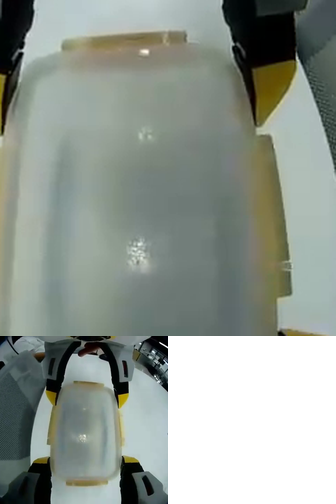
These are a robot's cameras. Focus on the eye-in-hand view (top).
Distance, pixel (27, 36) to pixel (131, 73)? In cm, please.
14.8

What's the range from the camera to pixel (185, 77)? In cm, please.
16.2

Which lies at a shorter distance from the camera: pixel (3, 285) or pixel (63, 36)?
pixel (3, 285)

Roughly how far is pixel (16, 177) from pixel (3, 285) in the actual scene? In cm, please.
5.3

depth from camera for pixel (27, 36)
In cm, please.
23.4

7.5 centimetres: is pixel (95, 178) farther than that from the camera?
yep

